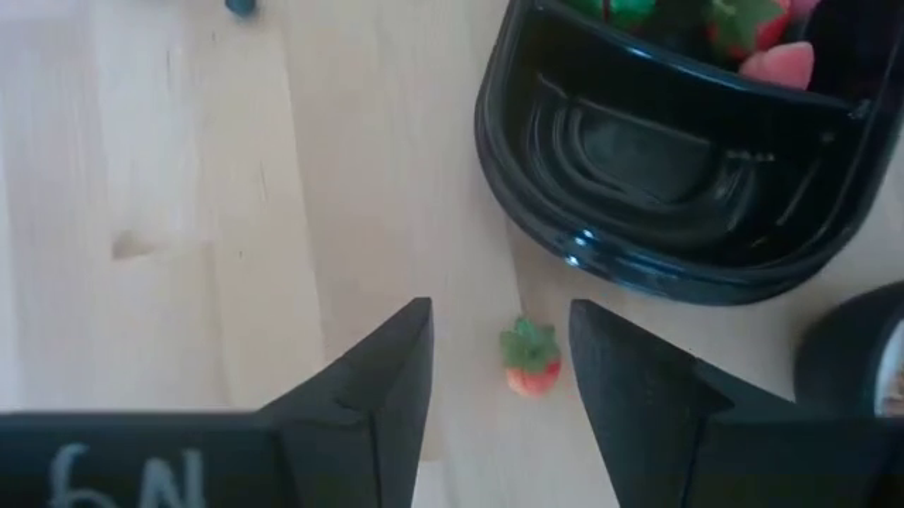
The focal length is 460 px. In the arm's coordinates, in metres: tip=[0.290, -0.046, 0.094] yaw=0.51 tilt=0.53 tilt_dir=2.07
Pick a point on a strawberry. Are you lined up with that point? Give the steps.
Strawberry: pixel (531, 353)
Where the gripper would land: (475, 333)
Gap right in the image ≈ 0.023 m
Gap up in the image ≈ -0.008 m
Image right, in the arm's axes = (cos(yaw), sin(yaw)) = (cos(0.51), sin(0.51)) = (0.873, 0.488)
Image up, in the arm's axes = (-sin(yaw), cos(yaw)) = (-0.488, 0.873)
Move = gap right × image right + gap up × image up = 0.023 × (0.873, 0.488) + (-0.008) × (-0.488, 0.873) = (0.024, 0.004) m
New position = tip + move = (0.290, -0.046) + (0.024, 0.004) = (0.314, -0.042) m
Distance to move = √(0.024² + 0.004²) = 0.024 m
Lined up (within 0.02 m)? 0.024 ≥ 0.02, so no
